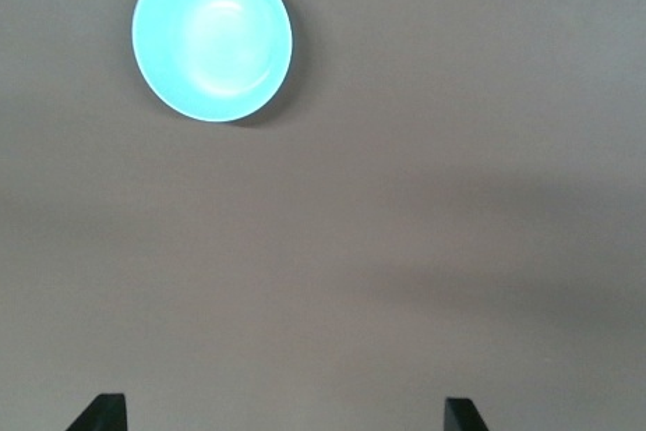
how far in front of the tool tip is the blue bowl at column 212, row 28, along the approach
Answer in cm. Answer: 28.8 cm
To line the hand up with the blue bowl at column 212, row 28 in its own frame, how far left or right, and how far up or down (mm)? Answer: 77 mm to the left / 175 mm up
